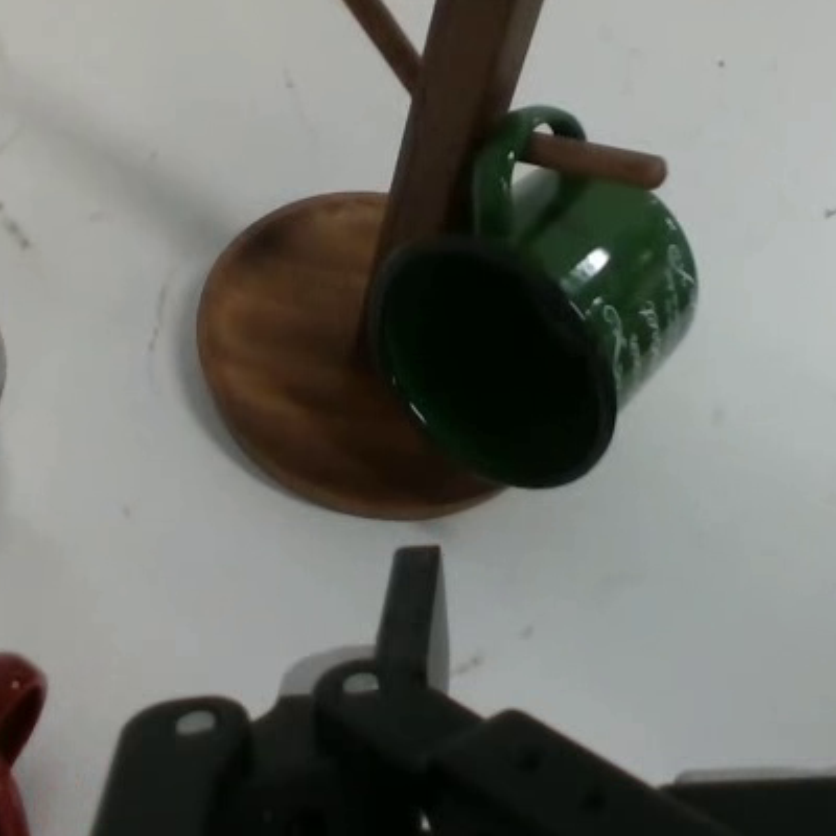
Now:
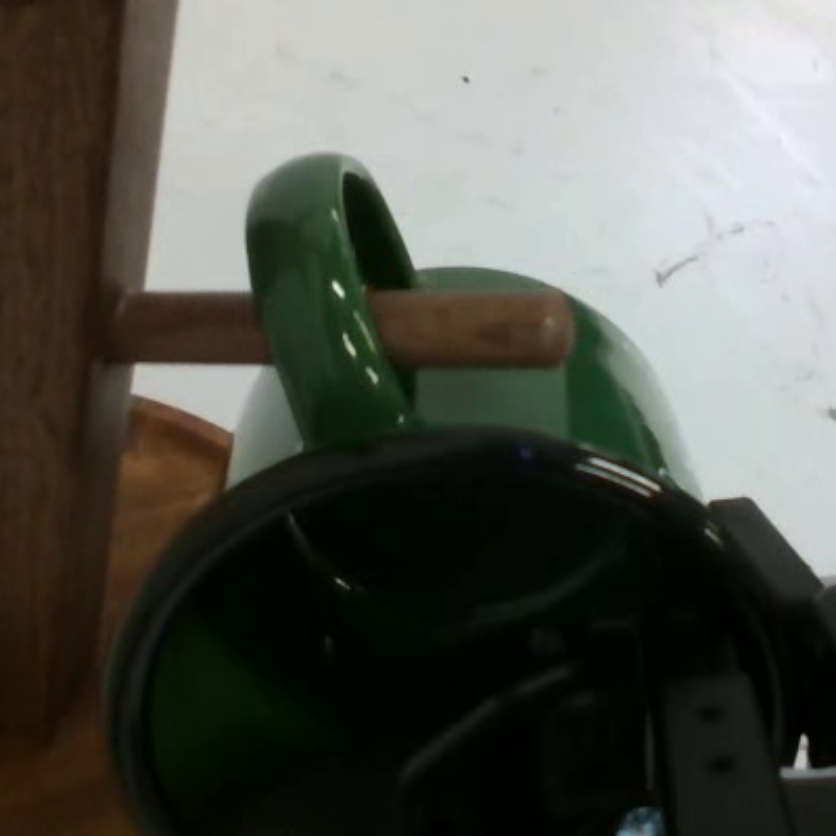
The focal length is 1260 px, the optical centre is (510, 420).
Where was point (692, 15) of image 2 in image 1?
out of view
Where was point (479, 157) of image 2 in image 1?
[719, 115]
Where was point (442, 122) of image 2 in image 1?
[698, 88]
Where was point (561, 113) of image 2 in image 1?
[784, 94]
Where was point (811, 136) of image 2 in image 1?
out of view
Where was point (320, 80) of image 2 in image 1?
[623, 51]
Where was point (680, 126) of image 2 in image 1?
out of view
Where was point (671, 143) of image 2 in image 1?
out of view
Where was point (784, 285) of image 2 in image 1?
out of view
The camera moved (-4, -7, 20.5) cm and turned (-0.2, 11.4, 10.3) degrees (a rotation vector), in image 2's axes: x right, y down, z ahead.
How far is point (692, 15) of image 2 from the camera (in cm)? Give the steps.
In image 1: out of view, so can't triangulate
Depth by eye ≈ 51.5 cm
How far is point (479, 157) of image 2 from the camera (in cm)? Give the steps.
In image 1: (719, 115)
Lens distortion: small
Corrected for the turn = (719, 115) rotated by (0.2, -11.4, -10.3) degrees = (410, 103)
Shift in x = 410 − 479 = -69 px
Pixels from centre = 410 − 510 = -100 px
Depth = (focal length × move right − pixels from centre × move ahead) ÷ shift = (1260 × (-4) − (-100) × 20.5) ÷ (-69) = (-5040 − (-2050)) ÷ (-69) = -2990 ÷ (-69) = 43.3 cm
